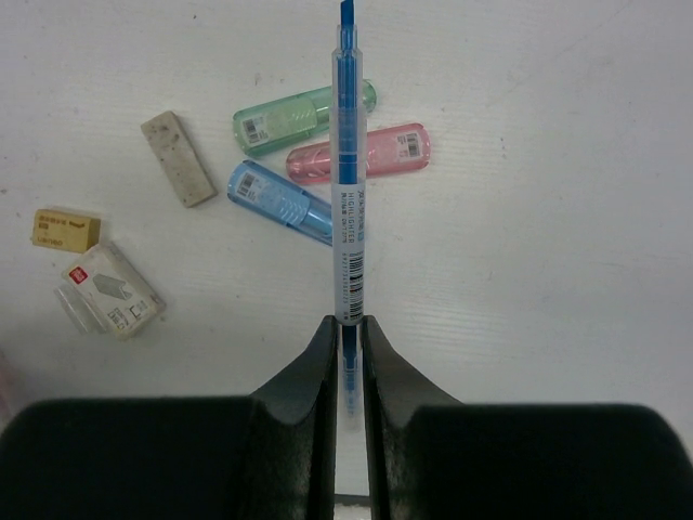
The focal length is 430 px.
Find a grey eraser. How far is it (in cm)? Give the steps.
Pixel: (165, 132)
Edges: (155, 117), (201, 201)
Size in the image = √((201 − 155)² + (201 − 117)²) = 96 px
Physical size ≈ 5.5 cm
Depth = focal length × physical size ÷ size in the image = 430 × 5.5 ÷ 96 = 24.6 cm
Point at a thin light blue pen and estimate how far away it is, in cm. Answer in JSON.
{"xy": [348, 121], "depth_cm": 11.4}
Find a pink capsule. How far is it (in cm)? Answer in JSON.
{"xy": [397, 148], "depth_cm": 24.8}
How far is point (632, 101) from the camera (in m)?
0.261
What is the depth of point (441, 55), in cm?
25.4
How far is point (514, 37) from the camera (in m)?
0.254
